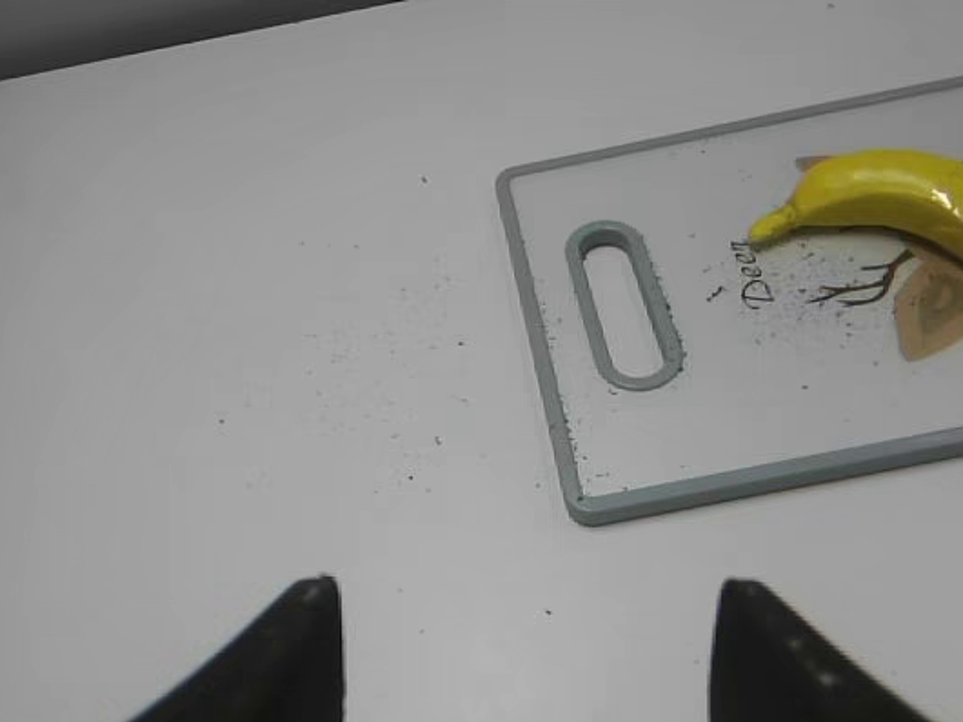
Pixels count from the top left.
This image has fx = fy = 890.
Q1. What's the left/right, up/down, in/out move that gets the jaws onto the banana at (951,208)? A rough figure will do.
A1. 19 centimeters to the right; 2 centimeters up; 31 centimeters forward

